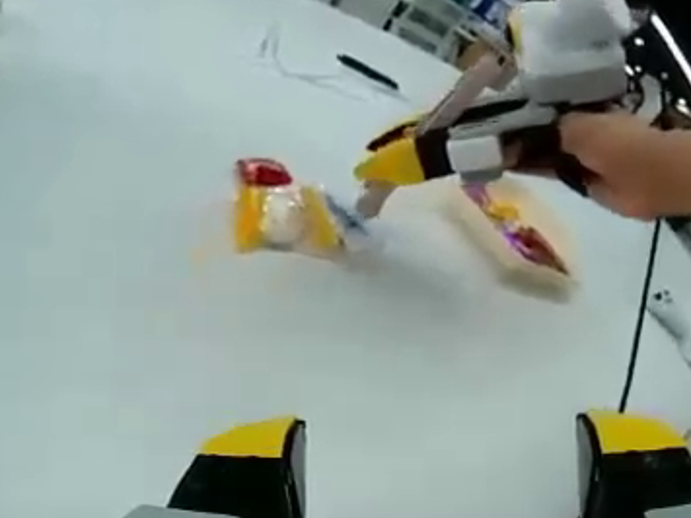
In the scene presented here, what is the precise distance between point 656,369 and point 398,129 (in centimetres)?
47.6

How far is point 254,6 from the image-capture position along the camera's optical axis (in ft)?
2.166

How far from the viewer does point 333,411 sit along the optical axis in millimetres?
219

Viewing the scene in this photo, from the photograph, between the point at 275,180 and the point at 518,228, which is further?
the point at 518,228

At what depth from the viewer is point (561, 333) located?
1.256 ft

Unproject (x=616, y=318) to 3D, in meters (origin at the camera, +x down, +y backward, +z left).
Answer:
(0.090, -0.477, -0.367)

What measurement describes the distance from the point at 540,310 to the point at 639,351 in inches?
8.17

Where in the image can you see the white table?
(36, 314)

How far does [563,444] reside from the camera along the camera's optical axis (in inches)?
10.61

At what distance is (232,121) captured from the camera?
0.367m

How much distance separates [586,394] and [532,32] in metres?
0.322

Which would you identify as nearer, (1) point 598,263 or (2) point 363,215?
(2) point 363,215

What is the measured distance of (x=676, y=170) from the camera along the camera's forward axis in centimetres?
18.8

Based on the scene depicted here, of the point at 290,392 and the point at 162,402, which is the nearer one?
the point at 162,402

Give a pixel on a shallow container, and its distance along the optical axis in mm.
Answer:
[516,238], 418 mm

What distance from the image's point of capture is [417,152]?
0.250 metres

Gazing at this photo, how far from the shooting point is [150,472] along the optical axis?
0.152 m

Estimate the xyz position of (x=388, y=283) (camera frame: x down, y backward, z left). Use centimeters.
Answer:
(1.9, -31.7, -3.3)
